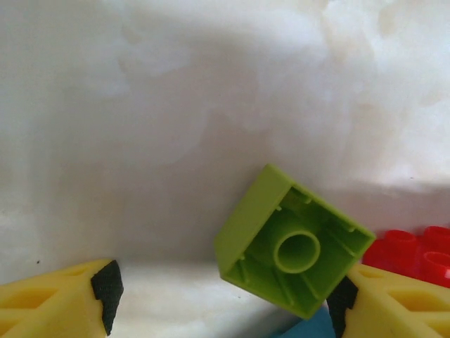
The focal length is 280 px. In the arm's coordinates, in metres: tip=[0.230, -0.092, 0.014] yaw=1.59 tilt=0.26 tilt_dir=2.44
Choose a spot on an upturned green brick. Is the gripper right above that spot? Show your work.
Upturned green brick: at (292, 250)
Where the gripper would land: (220, 264)
Gap right in the image ≈ 0.019 m
Gap up in the image ≈ 0.014 m
Image right, in the arm's axes = (cos(yaw), sin(yaw)) = (cos(1.59), sin(1.59)) = (-0.019, 1.000)
Image up, in the arm's axes = (-sin(yaw), cos(yaw)) = (-1.000, -0.019)
Move = gap right × image right + gap up × image up = 0.019 × (-0.019, 1.000) + 0.014 × (-1.000, -0.019) = (-0.014, 0.019) m
New position = tip + move = (0.230, -0.092) + (-0.014, 0.019) = (0.216, -0.073) m
Length of the move = √((-0.014)² + 0.019²) = 0.024 m
Lined up (within 0.02 m)? 0.024 ≥ 0.02, so no
